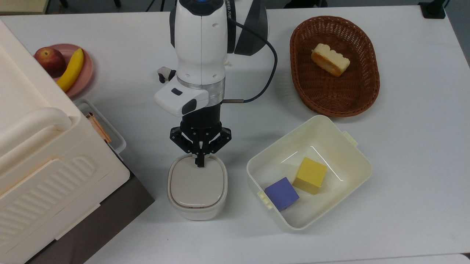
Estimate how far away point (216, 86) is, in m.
0.566
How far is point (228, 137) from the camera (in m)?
0.669
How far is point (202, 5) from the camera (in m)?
0.489
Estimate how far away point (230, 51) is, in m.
0.631
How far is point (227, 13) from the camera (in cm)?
57.7
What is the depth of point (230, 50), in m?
0.621
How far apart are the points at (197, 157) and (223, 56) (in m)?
0.248
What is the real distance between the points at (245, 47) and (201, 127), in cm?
17.0
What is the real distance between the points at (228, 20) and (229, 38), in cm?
3.1
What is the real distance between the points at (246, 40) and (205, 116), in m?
0.158
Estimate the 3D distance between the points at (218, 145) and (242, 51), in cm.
19.6
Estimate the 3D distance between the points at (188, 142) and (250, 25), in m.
0.271
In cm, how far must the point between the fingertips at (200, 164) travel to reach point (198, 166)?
1.2
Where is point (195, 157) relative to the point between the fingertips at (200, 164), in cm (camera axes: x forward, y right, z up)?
-2.3, -0.9, 1.6
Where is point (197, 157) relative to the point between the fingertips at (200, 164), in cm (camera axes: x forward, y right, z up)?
-2.8, -0.3, 1.7
